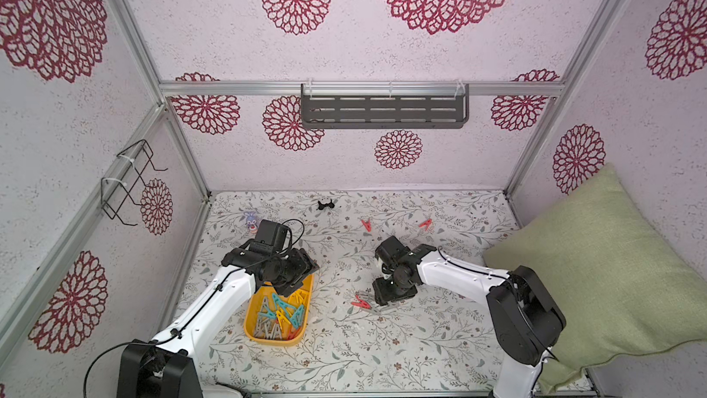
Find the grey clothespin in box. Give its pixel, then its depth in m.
(267, 327), 0.883 m
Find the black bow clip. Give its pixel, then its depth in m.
(331, 204), 1.190 m
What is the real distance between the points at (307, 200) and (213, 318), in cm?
77.8
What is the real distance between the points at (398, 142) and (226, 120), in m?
0.58
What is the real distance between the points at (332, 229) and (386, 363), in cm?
47.0
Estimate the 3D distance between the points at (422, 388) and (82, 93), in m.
1.03
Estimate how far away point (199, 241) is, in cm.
111.5
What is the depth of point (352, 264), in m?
1.04
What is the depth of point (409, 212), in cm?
118.6
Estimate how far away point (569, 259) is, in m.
0.75
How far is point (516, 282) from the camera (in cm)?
53.6
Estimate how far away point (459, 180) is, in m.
1.26
